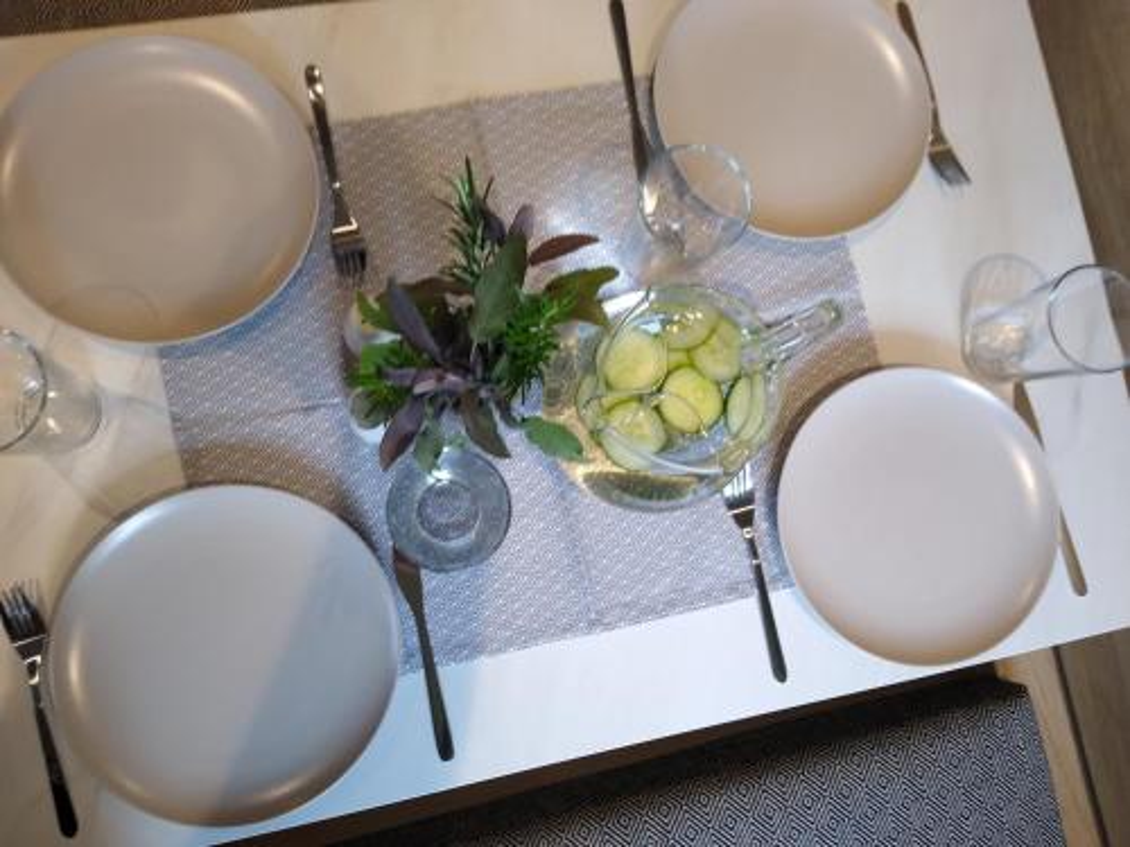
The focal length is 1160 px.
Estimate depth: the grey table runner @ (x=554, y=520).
38.8 inches

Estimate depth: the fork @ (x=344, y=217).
38.2 inches

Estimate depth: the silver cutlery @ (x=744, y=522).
39.4 inches

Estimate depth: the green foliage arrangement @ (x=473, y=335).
28.5 inches

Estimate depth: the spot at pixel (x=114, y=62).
37.3 inches

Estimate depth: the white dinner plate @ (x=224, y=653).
36.2 inches

